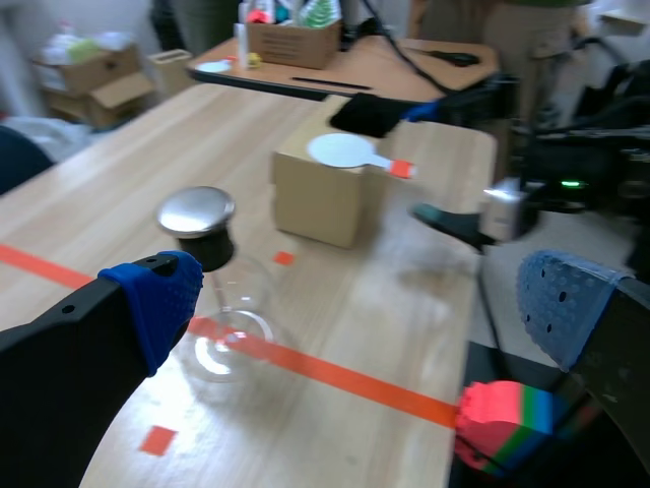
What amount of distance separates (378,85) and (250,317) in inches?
24.83

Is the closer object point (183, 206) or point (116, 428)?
point (183, 206)

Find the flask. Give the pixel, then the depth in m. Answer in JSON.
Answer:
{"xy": [218, 325], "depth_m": 0.376}

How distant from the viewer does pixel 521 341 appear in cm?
125.9

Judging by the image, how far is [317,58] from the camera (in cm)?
87.5

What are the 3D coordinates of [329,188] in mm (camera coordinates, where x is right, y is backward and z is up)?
(1, -417, 66)

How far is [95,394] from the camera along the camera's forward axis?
73 millimetres

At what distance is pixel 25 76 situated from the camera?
193.5 cm

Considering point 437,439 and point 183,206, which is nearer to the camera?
point 183,206

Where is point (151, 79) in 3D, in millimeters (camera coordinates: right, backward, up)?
(-956, -2134, 932)

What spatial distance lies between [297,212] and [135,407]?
0.249m

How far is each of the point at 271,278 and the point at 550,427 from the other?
0.920ft

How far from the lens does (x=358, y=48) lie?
1.010 m

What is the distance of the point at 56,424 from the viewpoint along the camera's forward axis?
0.063 meters

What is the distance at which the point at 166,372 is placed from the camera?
1.119ft

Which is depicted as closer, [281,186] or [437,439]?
[437,439]

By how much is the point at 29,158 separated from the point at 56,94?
1.770 metres

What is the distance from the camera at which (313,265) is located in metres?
0.443
